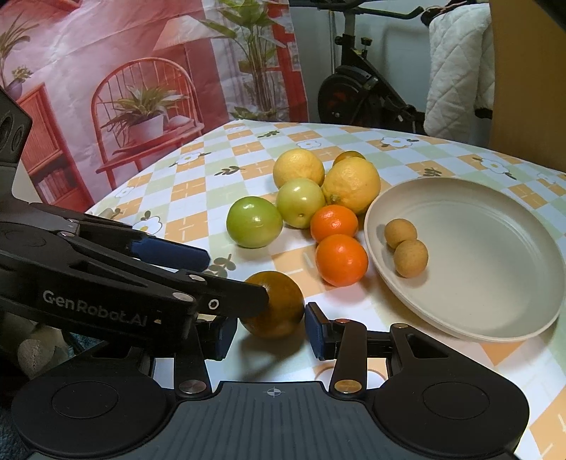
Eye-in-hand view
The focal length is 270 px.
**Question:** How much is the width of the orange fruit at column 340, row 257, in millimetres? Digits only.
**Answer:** 39

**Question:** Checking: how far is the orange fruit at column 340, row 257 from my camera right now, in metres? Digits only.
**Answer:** 0.180

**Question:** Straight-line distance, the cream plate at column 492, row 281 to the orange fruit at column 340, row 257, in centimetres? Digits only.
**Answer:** 13.5

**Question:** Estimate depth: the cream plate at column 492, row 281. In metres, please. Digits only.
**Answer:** 0.160

